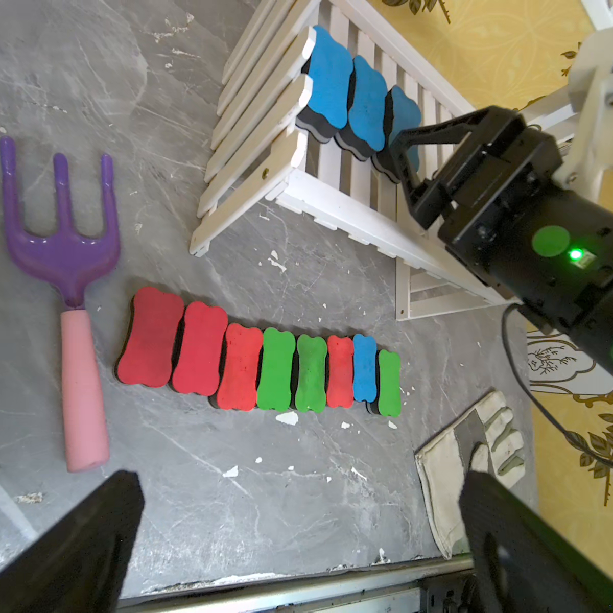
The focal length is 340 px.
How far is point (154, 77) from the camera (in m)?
0.327
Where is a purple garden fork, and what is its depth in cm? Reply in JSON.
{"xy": [64, 258], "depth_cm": 25.1}
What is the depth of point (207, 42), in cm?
37.0
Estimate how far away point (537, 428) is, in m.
0.698
